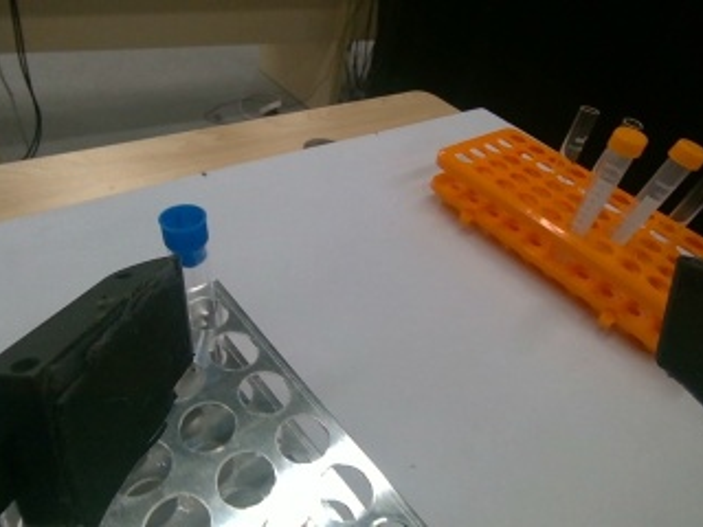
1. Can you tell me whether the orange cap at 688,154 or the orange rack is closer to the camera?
the orange cap
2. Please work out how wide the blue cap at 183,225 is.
around 1.5cm
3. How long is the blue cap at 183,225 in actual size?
around 2.2cm
